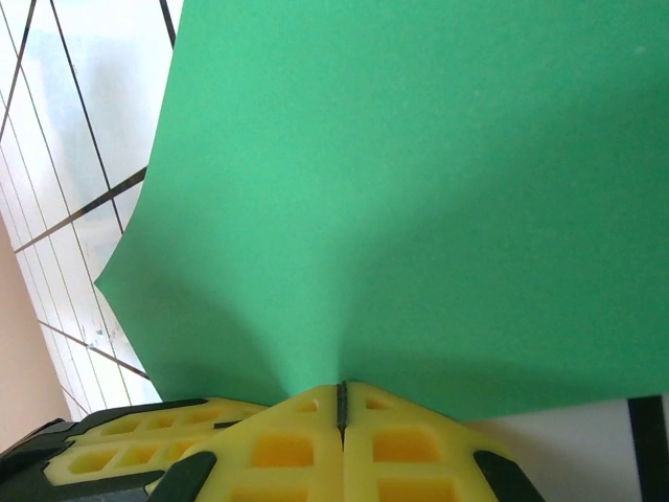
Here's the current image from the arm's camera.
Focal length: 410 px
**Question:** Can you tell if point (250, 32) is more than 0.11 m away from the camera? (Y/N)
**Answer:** N.

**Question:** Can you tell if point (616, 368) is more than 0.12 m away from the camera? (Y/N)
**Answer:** N.

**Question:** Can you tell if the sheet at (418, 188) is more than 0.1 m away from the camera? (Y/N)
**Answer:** N.

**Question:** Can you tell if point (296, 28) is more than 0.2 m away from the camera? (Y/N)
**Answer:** N.

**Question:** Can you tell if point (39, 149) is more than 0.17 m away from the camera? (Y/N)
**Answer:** Y.

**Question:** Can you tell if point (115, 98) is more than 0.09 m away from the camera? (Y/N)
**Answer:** Y.

